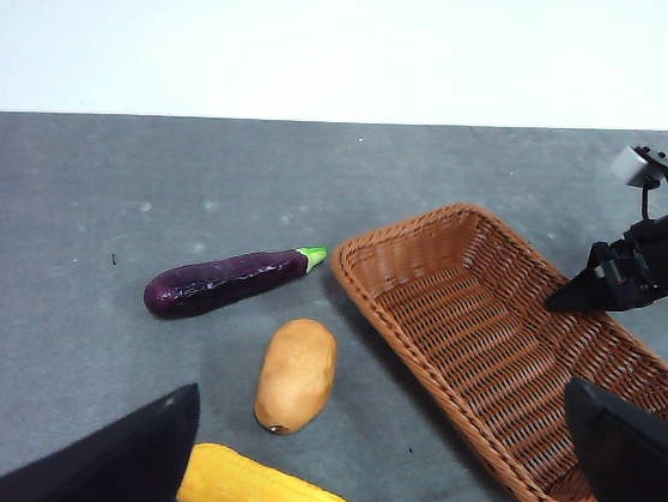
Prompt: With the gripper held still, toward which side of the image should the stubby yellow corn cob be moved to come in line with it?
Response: Right.

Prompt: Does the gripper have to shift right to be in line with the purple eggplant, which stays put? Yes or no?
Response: No.

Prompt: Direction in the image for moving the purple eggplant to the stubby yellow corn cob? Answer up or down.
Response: Down.

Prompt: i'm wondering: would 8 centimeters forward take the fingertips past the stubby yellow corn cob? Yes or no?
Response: No.

